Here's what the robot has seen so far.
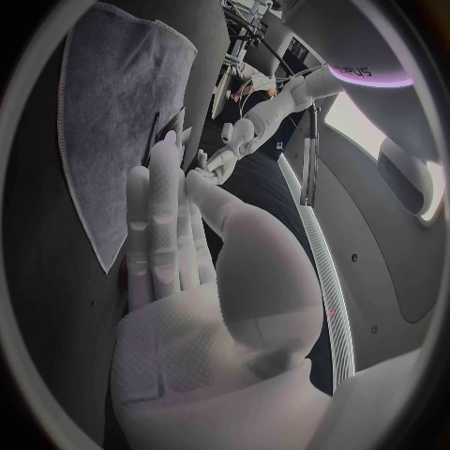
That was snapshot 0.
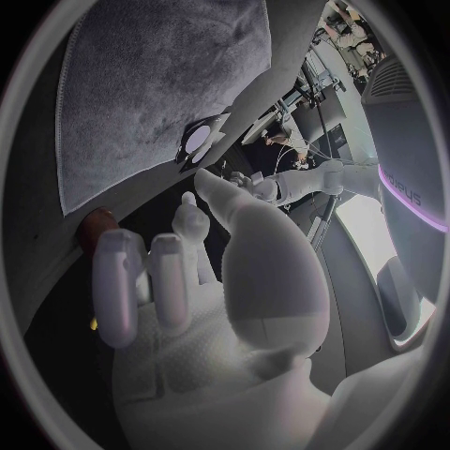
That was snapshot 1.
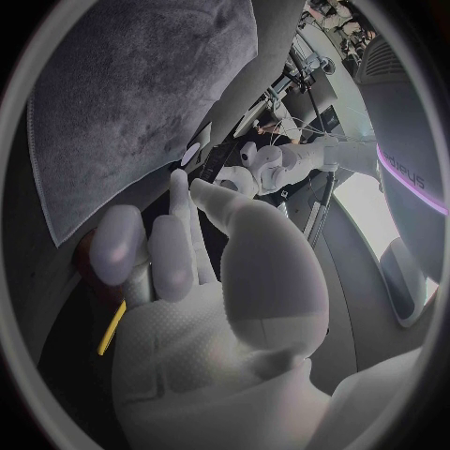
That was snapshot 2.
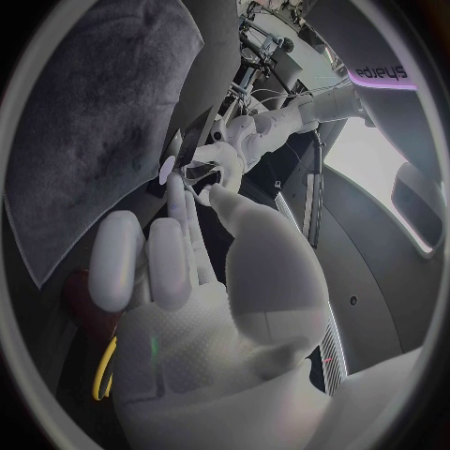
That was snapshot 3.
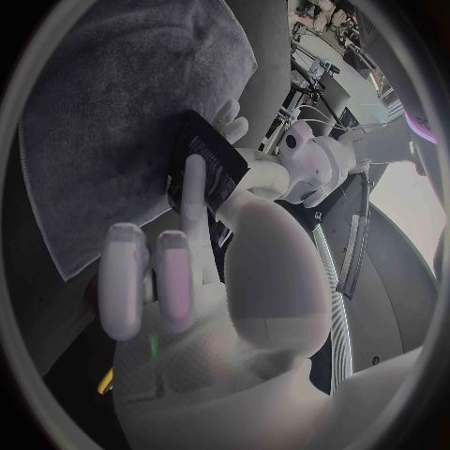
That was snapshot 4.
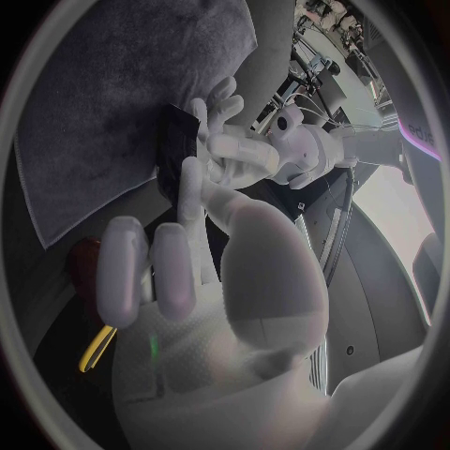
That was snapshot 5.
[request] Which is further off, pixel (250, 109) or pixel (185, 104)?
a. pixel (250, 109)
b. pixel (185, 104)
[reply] a.
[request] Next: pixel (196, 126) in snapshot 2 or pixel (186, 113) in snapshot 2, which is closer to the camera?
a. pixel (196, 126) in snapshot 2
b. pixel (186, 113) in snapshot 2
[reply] b.
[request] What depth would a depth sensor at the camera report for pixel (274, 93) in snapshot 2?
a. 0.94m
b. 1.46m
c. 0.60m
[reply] a.
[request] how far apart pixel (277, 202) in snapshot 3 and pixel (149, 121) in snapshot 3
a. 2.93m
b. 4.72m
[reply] a.
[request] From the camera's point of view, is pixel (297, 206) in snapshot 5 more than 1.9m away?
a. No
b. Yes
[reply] b.
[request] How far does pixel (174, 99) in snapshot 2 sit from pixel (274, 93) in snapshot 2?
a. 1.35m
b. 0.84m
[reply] a.
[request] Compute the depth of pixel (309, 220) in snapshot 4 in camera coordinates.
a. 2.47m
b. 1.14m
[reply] a.
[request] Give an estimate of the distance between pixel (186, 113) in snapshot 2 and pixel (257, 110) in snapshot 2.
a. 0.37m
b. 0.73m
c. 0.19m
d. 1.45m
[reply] d.
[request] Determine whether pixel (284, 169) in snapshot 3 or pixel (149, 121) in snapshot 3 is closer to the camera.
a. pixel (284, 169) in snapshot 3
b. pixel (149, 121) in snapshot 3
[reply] b.
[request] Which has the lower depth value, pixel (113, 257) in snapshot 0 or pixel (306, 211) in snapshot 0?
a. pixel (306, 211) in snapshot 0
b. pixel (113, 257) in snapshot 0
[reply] b.
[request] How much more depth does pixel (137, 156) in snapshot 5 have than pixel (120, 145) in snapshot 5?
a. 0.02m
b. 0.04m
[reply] b.
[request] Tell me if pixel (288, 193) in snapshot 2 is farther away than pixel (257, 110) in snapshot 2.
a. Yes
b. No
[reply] a.
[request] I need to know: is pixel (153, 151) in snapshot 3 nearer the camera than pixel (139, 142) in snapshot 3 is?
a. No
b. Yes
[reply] a.
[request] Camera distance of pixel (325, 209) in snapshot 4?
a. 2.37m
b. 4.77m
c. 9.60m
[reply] a.
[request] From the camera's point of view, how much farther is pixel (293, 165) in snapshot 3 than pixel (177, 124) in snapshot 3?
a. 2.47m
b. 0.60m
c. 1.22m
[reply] a.
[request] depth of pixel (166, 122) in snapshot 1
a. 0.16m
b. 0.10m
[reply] a.
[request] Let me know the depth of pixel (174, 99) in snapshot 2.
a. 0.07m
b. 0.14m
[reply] b.
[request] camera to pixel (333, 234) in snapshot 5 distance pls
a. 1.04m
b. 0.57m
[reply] b.
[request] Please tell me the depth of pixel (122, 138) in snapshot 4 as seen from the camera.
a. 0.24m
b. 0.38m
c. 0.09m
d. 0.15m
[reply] c.
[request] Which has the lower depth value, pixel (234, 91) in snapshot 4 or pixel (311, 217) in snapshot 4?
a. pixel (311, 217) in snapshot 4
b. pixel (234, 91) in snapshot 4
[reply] b.
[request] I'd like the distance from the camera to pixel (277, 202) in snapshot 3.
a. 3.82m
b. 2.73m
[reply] b.
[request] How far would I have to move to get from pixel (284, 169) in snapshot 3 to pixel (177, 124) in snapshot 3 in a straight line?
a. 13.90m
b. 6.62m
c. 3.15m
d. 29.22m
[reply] c.
